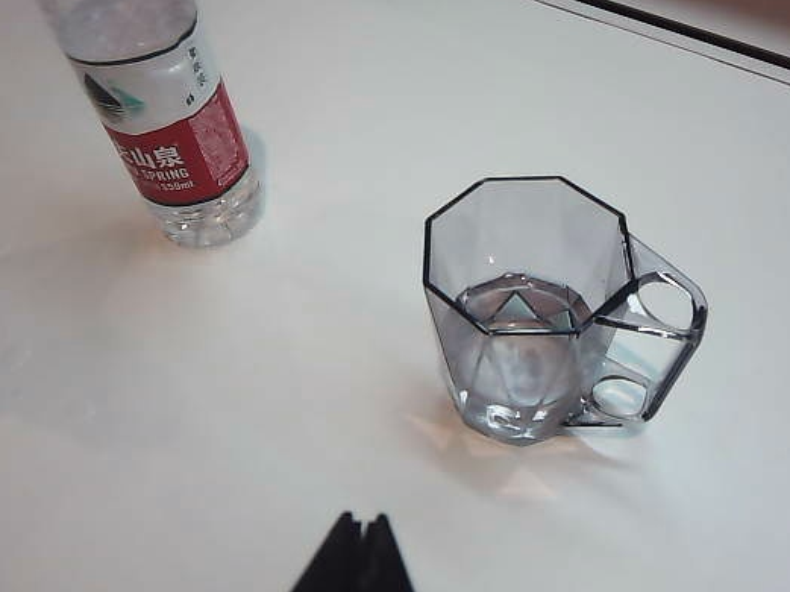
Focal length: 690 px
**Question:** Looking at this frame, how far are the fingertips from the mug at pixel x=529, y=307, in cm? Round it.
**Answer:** Approximately 25 centimetres

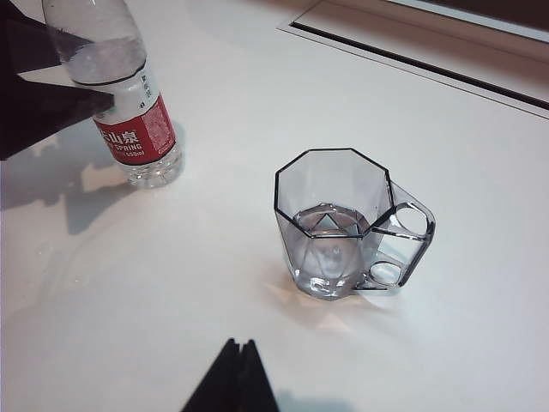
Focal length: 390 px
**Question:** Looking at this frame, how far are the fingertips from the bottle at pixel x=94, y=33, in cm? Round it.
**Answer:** Approximately 27 centimetres

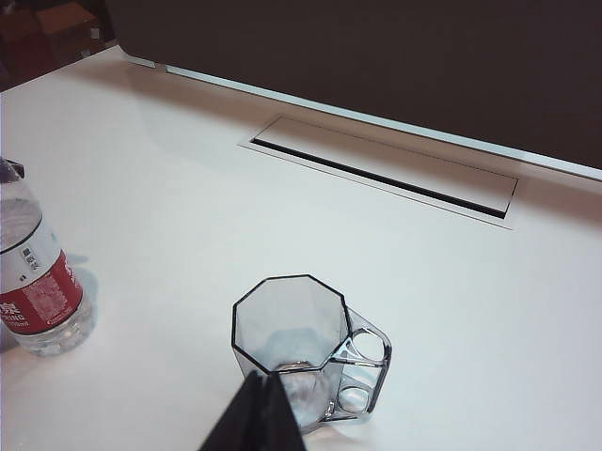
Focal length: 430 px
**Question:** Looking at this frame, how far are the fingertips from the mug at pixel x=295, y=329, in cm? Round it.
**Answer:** Approximately 25 centimetres

